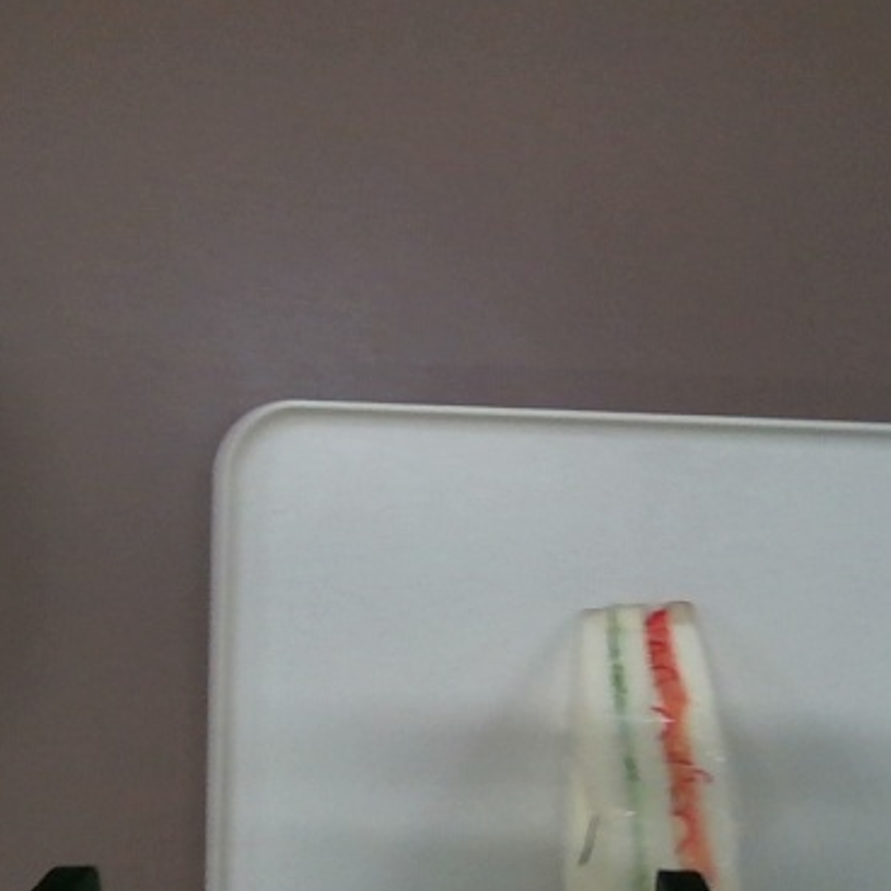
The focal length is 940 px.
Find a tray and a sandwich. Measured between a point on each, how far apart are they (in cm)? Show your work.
Tray: at (399, 595), depth ≈ 41.1 cm
Sandwich: at (643, 764), depth ≈ 39.1 cm
Offset across the image ≈ 12.5 cm
Depth offset = 41.1 - 39.1 = 2.0 cm
Total distance = √(offset across the image² + depth offset²) = √(12.5² + 2.0²) = 12.7 cm
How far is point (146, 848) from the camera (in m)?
0.424
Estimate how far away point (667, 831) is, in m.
0.387
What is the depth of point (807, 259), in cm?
39.6
